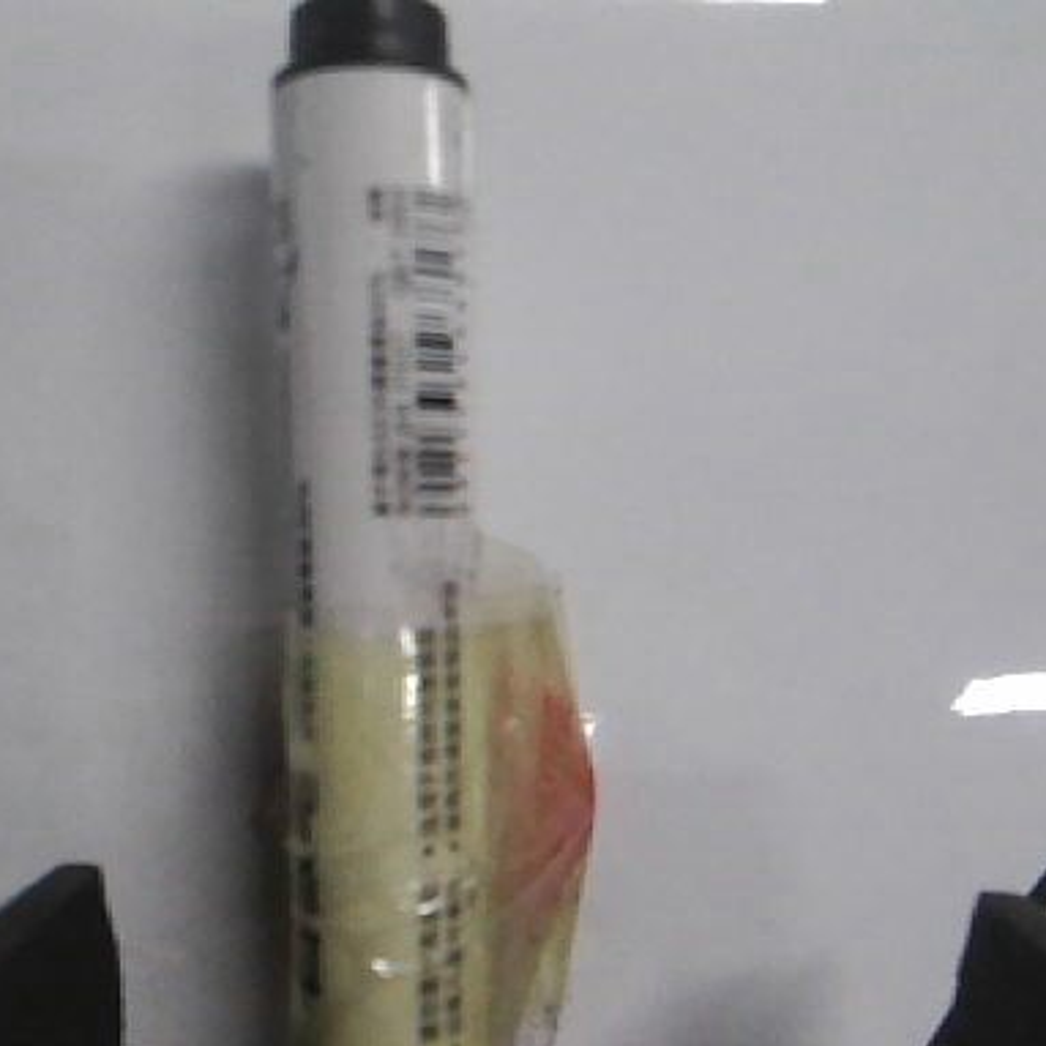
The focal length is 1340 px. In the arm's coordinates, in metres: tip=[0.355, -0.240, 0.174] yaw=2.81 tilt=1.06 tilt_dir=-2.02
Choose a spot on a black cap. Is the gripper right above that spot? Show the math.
Black cap: at (320, 47)
Going straight down, the gripper lands at: (532, 984)
Gap right in the picture ≈ -0.030 m
Gap up in the picture ≈ 0.045 m
Picture right, in the arm's axes = (cos(yaw), sin(yaw)) = (cos(2.81), sin(2.81)) = (-0.946, 0.326)
Picture up, in the arm's axes = (-sin(yaw), cos(yaw)) = (-0.326, -0.946)
Move = gap right * picture right + gap up * picture up = -0.030 * (-0.946, 0.326) + 0.045 * (-0.326, -0.946) = (0.014, -0.052) m
Goal = tip + move = (0.355, -0.240) + (0.014, -0.052) = (0.369, -0.292) m
Length of the move = sqrt(0.014^2 + (-0.052)^2) = 0.054 m
Lined up (within 0.02 m)? 0.054 >= 0.02, so no
